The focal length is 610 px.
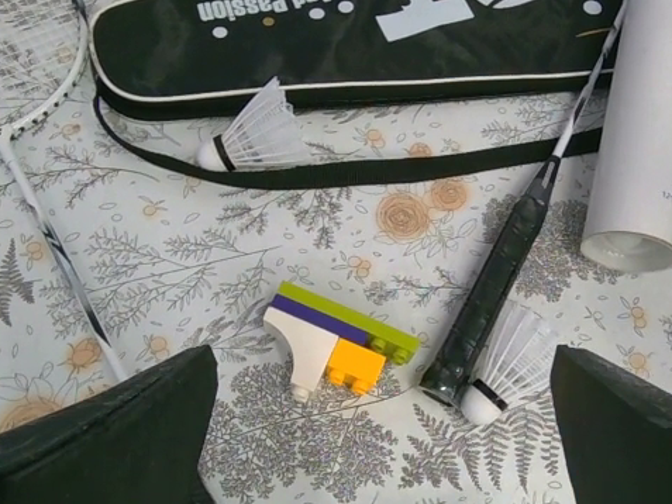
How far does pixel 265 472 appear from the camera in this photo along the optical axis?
373mm

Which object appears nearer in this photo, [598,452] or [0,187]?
[598,452]

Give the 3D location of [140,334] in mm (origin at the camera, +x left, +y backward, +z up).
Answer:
(127, -404, -54)

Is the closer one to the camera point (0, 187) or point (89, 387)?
point (89, 387)

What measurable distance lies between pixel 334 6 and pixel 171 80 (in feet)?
0.476

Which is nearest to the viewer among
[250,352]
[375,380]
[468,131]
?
[375,380]

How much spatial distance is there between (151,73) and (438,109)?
0.217 m

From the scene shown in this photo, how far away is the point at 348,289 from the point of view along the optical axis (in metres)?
0.423

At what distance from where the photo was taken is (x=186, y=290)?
0.417 metres

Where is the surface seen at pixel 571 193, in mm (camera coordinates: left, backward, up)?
(-184, -462, 46)

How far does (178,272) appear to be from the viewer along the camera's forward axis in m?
0.422

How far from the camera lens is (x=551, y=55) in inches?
19.67

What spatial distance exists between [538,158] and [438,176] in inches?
3.31

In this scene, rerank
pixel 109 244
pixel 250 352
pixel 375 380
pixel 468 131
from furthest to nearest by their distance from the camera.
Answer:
pixel 468 131, pixel 109 244, pixel 250 352, pixel 375 380

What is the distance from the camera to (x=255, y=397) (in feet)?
1.281

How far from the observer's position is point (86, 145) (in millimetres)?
457

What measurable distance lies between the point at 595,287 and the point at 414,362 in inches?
5.86

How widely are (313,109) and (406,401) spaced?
0.768 feet

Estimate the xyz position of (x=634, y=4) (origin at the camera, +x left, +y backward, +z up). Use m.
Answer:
(-0.233, -0.462, 0.193)

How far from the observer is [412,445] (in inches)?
15.05

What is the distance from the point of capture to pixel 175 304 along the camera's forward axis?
1.355 feet

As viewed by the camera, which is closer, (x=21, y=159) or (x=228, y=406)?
(x=228, y=406)

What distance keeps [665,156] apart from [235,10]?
339 millimetres
